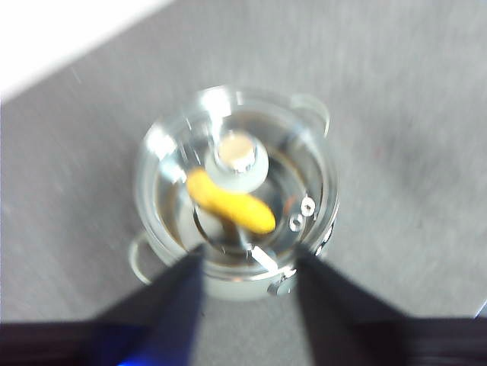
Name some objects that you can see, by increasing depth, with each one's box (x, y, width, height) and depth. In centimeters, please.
yellow banana: [186, 168, 89, 66], 43.8 cm
metal pot: [130, 86, 209, 214], 44.0 cm

